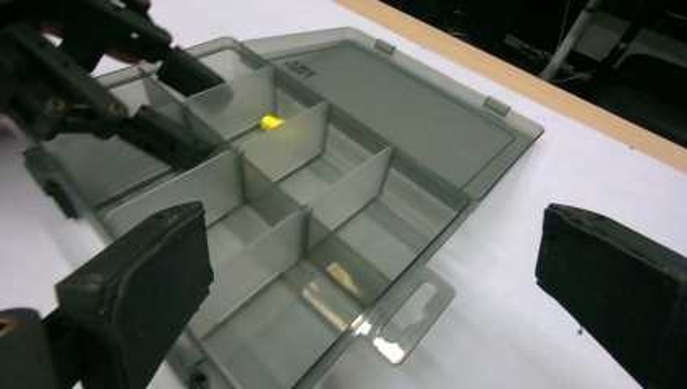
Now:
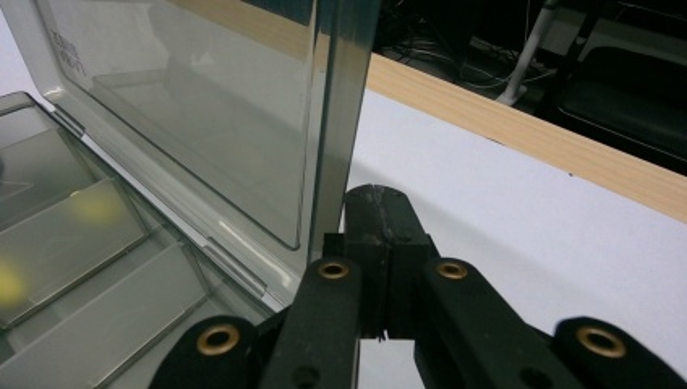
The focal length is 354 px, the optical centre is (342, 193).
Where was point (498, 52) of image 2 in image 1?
[528, 51]
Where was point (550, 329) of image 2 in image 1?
hidden
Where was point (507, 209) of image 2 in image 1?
[583, 167]
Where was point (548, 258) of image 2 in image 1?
[616, 203]
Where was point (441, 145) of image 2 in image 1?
[527, 115]
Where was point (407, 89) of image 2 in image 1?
[486, 71]
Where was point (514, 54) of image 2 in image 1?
[545, 54]
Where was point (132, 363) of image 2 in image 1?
[337, 232]
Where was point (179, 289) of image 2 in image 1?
[374, 184]
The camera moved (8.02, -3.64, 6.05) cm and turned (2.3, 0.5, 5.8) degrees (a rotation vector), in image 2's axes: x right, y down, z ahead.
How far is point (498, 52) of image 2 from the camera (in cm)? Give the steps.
Same point in image 1: (528, 51)
Lens distortion: small
With the camera's turn undone = (528, 51) rotated by (-2.3, -0.5, -5.8) degrees = (507, 50)
Disparity in x = 507 - 498 = 9 px, too small to triangulate
Depth ≈ 175.2 cm
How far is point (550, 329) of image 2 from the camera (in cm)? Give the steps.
Same point in image 1: hidden, so can't triangulate
Depth ≈ 15.6 cm
